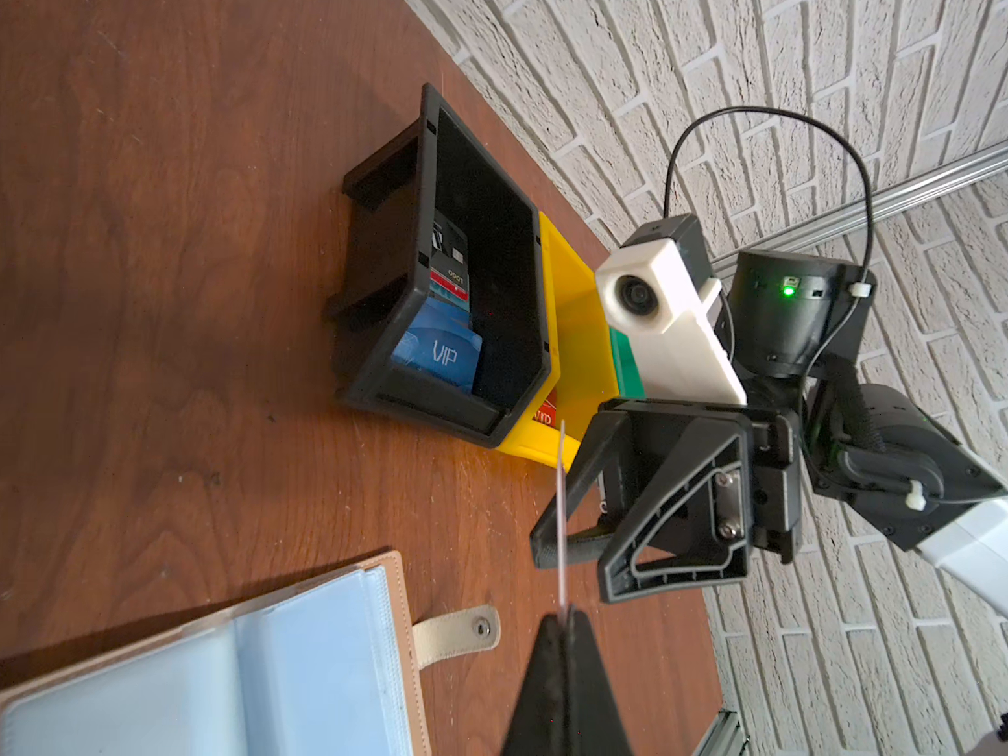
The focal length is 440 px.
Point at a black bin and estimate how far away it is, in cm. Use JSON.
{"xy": [431, 173], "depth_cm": 23.9}
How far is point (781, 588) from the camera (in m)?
0.736
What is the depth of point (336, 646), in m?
0.205
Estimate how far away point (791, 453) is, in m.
0.196
